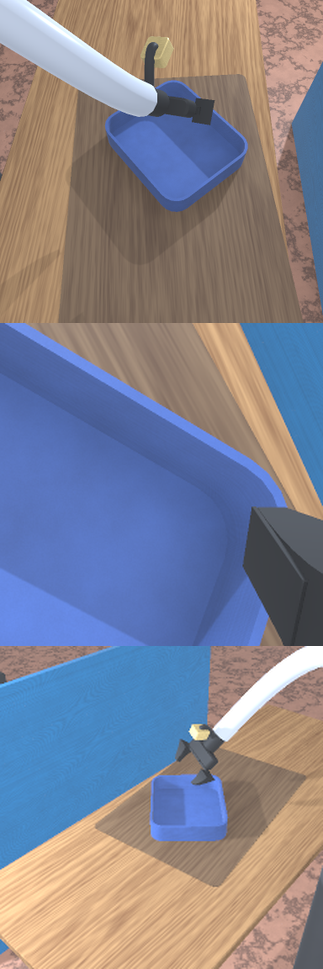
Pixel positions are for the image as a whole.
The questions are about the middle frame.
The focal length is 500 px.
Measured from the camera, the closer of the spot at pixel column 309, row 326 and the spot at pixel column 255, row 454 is the spot at pixel column 255, row 454.
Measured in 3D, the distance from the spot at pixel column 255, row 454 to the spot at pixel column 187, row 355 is seven centimetres.
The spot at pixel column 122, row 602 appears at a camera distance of twenty-five centimetres.
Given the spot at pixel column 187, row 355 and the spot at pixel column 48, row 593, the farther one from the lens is the spot at pixel column 187, row 355.
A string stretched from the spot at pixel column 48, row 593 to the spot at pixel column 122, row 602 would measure four centimetres.
